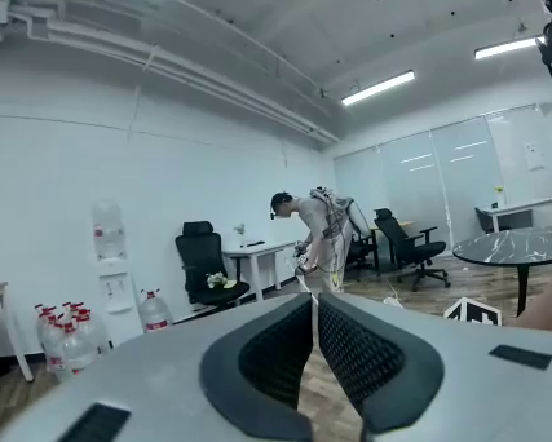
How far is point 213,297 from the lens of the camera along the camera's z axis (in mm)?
1682

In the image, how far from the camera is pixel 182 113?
2.190m

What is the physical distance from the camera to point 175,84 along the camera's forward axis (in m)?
2.107

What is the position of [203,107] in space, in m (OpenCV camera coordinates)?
(-1.046, -1.514, 2.393)

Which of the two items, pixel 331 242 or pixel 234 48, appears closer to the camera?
pixel 331 242

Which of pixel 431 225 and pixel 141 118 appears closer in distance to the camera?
pixel 141 118

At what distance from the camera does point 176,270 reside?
2.043 m

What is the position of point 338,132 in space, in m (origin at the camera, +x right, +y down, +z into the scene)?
(1.411, -2.072, 4.073)

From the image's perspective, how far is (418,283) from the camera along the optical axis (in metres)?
1.968

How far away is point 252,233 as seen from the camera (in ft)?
9.153

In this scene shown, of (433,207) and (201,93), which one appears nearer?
(201,93)

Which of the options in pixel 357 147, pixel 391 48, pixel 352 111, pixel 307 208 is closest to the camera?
pixel 307 208

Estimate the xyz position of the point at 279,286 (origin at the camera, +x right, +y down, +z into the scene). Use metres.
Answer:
(0.044, 1.004, 2.968)

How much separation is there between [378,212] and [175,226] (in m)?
2.513

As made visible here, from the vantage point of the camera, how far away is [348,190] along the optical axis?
13.187 ft

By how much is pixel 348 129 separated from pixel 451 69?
101.18 inches

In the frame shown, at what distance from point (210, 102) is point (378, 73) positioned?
3.070m

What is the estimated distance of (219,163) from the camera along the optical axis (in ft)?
8.258

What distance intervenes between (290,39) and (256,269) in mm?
3310

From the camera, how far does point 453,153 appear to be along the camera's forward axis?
2406 millimetres

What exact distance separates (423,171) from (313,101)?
8.246ft

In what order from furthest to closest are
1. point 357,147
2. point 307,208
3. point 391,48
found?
1. point 357,147
2. point 391,48
3. point 307,208

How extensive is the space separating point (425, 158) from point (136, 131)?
437.8 centimetres
